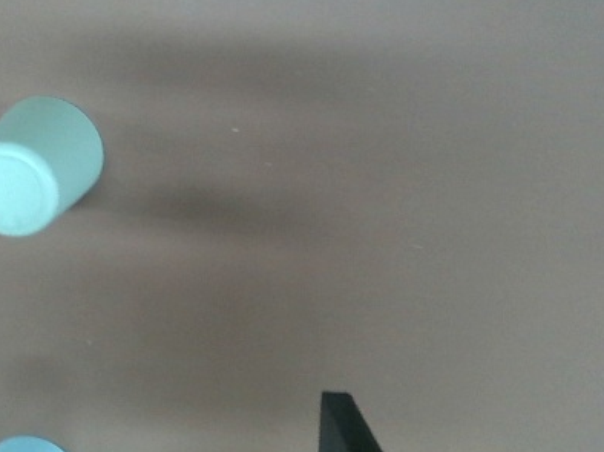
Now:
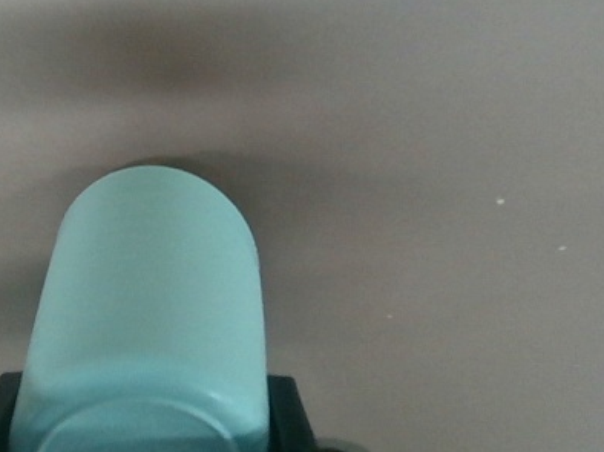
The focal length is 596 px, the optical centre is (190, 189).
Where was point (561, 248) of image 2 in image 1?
[266, 161]
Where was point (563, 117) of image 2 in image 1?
[269, 87]
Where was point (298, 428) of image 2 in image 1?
on the gripper
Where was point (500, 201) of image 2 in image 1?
[234, 127]
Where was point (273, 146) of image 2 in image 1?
[119, 73]
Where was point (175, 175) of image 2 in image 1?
[65, 77]
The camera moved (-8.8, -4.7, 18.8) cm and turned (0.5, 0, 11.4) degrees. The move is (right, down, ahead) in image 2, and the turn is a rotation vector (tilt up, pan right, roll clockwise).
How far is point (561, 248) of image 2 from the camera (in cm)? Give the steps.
Same point in image 1: (266, 161)
Lens distortion: small
With the camera's turn undone = (266, 161) rotated by (-0.5, 0, -11.4) degrees = (259, 152)
Parallax in x = 259 - 561 = -302 px
Pixels from centre = 259 - 190 = 69 px
Depth = (focal length * move right - pixels from centre * move ahead) / parallax = (596 * (-8.8) - 69 * 18.8) / (-302) = (-5244.8 - 1297.2) / (-302) = -6542 / (-302) = 21.7 cm
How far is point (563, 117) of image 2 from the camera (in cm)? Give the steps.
Same point in image 1: (269, 87)
Lens distortion: small
With the camera's turn undone = (269, 87) rotated by (-0.5, 0, -11.4) degrees = (248, 79)
Parallax in x = 248 - 563 = -315 px
Pixels from centre = 248 - 190 = 58 px
Depth = (focal length * move right - pixels from centre * move ahead) / parallax = (596 * (-8.8) - 58 * 18.8) / (-315) = (-5244.8 - 1090.4) / (-315) = -6335.2 / (-315) = 20.1 cm
